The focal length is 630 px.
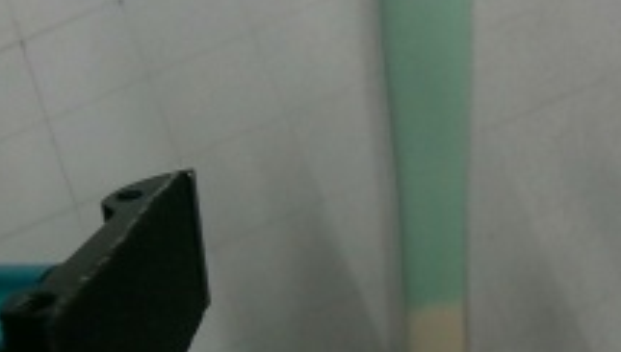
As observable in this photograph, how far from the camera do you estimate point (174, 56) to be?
13.9 cm

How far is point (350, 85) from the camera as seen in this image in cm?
13.1

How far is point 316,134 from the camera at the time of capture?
0.428ft

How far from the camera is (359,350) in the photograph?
0.400 ft

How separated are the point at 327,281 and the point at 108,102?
0.061 meters

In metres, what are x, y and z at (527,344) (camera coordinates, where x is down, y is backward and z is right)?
(0.032, -0.116, 0.042)

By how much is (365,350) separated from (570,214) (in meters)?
0.048

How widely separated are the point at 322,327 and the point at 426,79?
5.4 cm

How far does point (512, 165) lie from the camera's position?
0.122 m

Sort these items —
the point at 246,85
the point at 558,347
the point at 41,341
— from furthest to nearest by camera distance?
the point at 246,85, the point at 558,347, the point at 41,341

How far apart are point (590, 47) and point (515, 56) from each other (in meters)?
0.015

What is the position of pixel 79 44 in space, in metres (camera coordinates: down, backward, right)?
(-0.029, -0.144, -0.050)

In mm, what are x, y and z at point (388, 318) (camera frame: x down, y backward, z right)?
(28, -122, 16)

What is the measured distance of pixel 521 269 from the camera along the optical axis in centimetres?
11.8

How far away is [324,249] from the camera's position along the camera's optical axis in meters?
0.126

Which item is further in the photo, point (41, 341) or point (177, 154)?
point (177, 154)

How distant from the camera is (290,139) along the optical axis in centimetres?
13.1

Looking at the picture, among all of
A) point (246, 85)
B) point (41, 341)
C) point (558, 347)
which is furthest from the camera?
point (246, 85)

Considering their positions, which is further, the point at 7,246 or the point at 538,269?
the point at 7,246

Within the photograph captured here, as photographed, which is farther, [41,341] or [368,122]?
[368,122]

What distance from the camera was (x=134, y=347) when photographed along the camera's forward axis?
75mm

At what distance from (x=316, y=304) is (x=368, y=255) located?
1.4 cm

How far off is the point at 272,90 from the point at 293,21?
0.016 m
